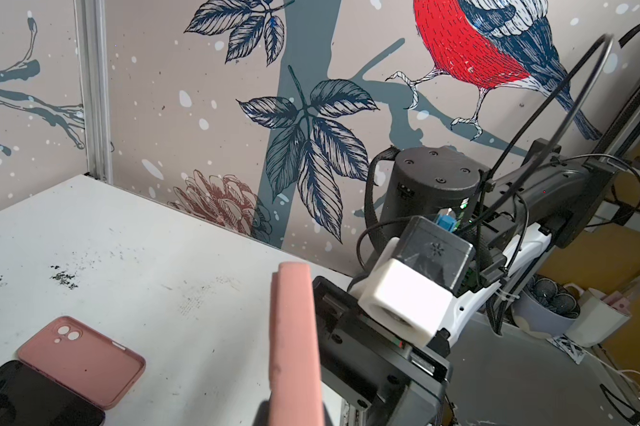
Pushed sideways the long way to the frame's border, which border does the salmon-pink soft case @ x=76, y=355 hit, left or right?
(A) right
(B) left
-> (A)
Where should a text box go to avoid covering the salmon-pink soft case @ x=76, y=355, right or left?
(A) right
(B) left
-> (A)
